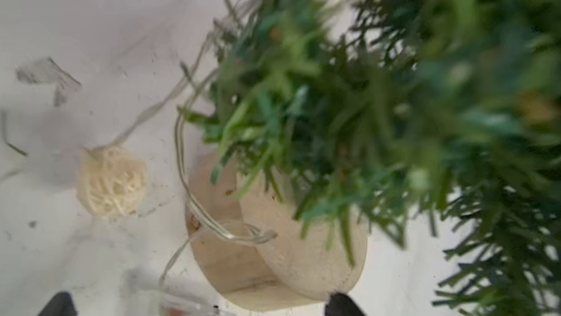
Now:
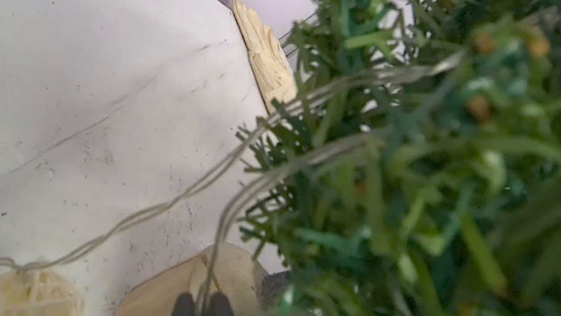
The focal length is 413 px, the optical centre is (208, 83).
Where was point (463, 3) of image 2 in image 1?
out of view
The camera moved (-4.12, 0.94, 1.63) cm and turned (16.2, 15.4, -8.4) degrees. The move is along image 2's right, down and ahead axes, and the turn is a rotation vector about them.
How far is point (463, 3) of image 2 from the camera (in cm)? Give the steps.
Same point in image 1: out of view, so can't triangulate
Depth: about 10.6 cm
